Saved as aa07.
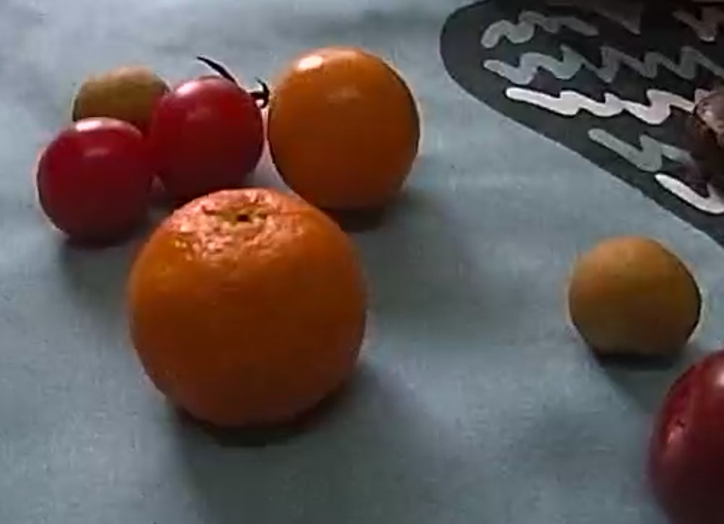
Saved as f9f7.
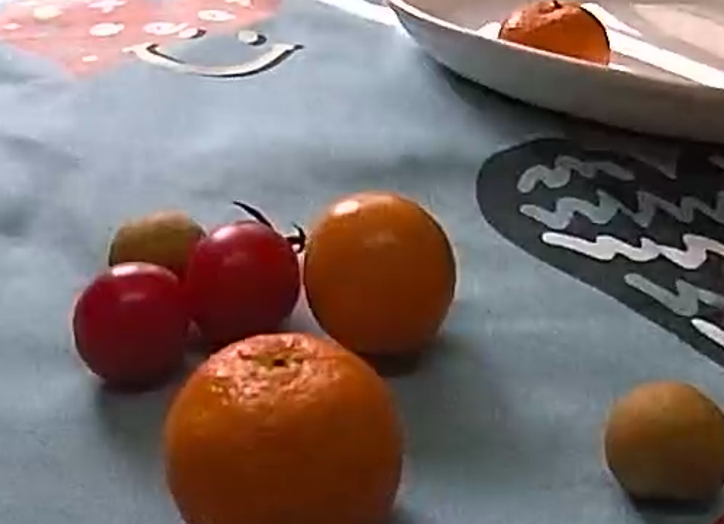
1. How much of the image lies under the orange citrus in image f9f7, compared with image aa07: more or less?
Less
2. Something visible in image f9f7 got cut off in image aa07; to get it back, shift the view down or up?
Up
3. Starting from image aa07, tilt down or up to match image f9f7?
Up
